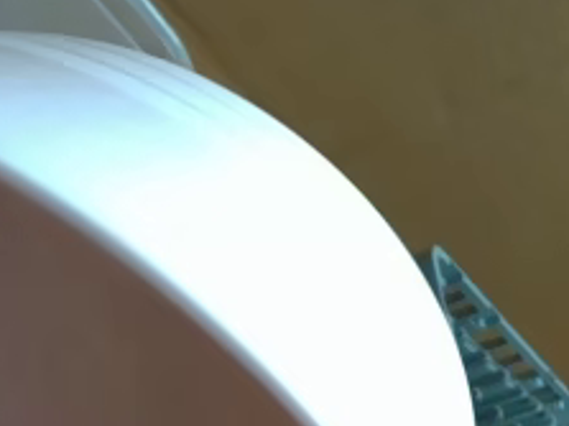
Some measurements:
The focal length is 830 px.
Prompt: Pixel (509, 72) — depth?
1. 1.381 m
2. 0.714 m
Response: 2.

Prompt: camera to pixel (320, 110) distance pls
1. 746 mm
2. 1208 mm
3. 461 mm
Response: 1.

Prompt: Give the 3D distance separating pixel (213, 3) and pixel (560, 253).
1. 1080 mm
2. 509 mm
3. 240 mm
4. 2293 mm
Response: 2.

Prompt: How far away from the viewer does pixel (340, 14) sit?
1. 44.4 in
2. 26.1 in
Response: 2.

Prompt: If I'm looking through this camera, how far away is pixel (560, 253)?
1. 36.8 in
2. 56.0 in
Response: 1.

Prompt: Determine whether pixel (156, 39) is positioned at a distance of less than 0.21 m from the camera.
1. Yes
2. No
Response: 2.

